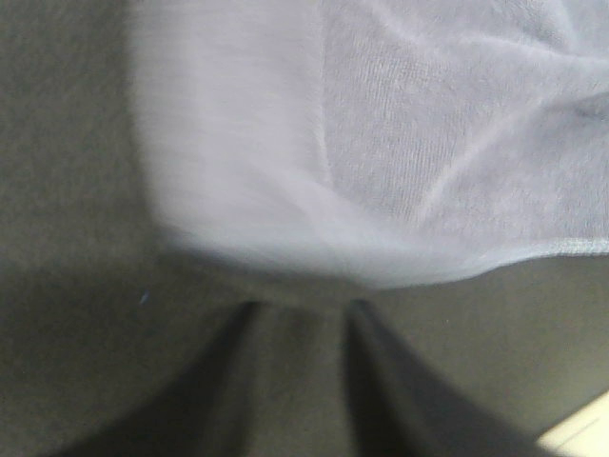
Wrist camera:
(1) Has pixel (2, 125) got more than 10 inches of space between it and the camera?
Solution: no
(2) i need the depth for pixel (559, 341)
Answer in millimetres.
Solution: 233 millimetres
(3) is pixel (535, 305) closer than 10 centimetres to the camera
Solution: no
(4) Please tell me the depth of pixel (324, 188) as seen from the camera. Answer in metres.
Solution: 0.162 metres
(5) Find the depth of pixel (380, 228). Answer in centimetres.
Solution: 17.5 centimetres
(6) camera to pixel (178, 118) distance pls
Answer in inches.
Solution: 5.5 inches
